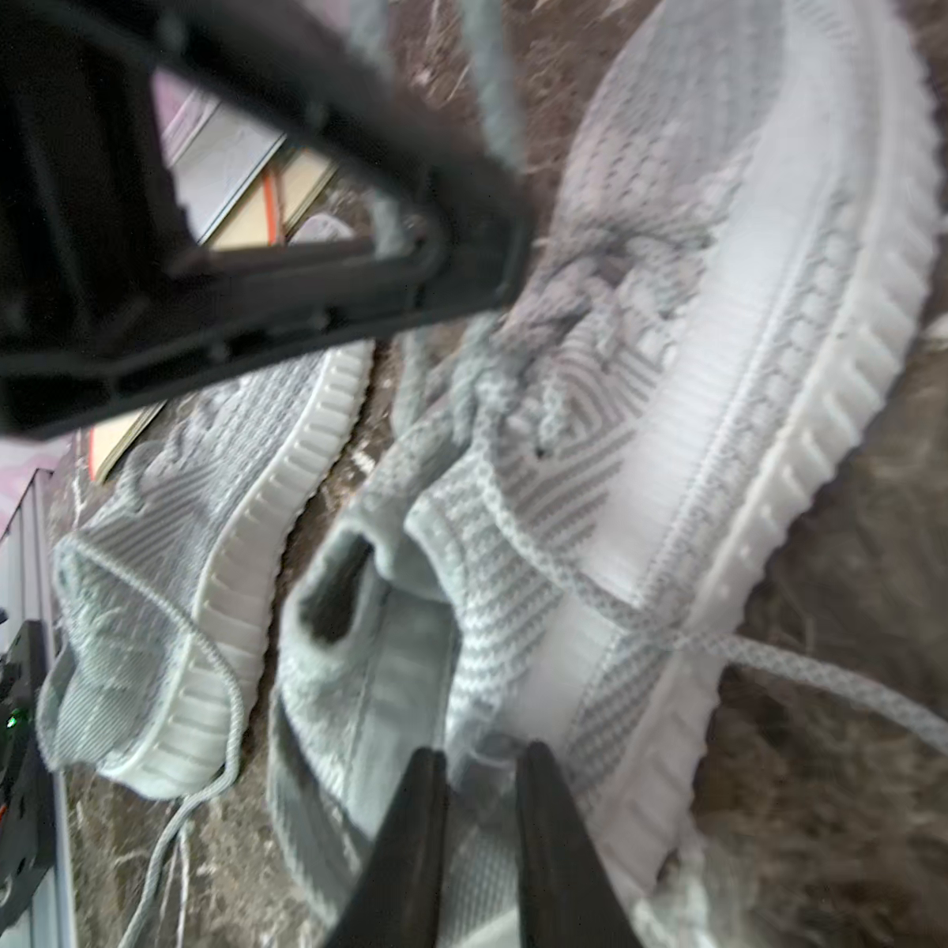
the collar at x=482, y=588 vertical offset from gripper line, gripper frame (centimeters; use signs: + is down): -3
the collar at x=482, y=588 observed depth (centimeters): 9
